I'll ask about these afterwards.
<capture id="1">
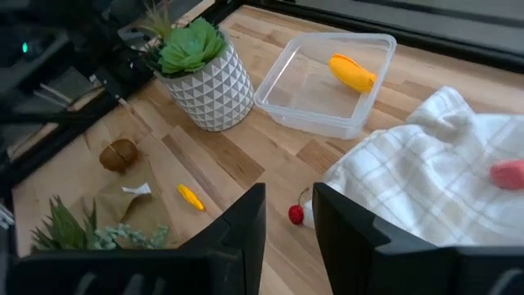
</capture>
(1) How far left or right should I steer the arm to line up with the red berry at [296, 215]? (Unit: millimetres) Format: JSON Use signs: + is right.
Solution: {"right_mm": 25}
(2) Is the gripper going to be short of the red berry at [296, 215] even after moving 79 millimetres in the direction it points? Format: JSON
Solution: {"result": true}
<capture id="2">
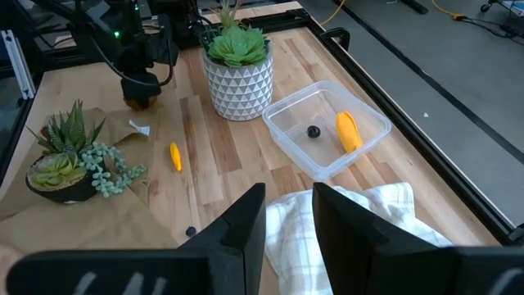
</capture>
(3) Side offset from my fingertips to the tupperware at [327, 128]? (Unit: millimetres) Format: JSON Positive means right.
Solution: {"right_mm": 108}
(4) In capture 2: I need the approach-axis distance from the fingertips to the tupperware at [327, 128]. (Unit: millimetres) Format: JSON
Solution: {"result_mm": 412}
